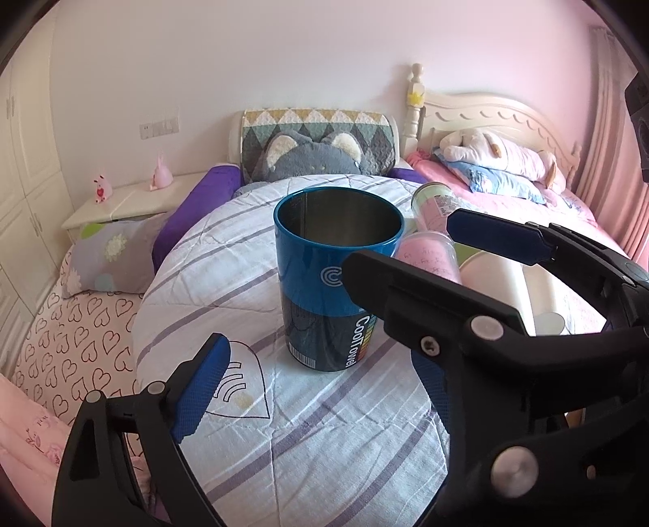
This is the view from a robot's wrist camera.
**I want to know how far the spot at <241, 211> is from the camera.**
about 34.2 cm

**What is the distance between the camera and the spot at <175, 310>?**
about 19.9 cm

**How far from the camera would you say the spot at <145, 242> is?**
about 76.0 cm

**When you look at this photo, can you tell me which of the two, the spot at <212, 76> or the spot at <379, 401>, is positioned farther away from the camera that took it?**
the spot at <212, 76>

